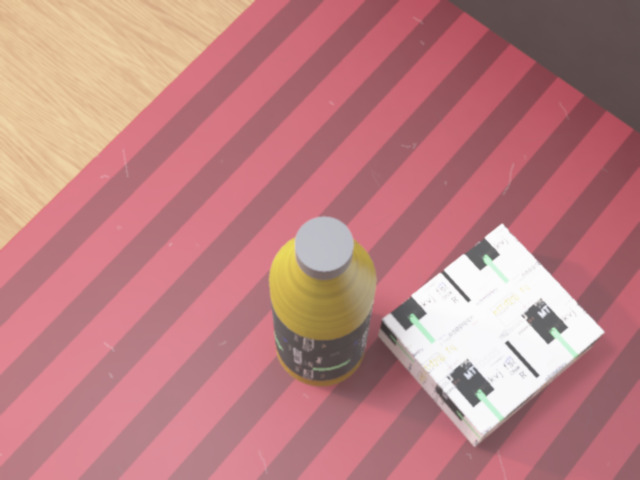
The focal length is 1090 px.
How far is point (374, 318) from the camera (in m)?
0.731
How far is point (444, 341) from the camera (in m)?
0.687
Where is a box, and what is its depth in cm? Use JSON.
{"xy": [488, 334], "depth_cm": 68.9}
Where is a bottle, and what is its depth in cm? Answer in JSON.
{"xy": [322, 302], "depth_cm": 58.2}
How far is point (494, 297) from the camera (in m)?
0.698
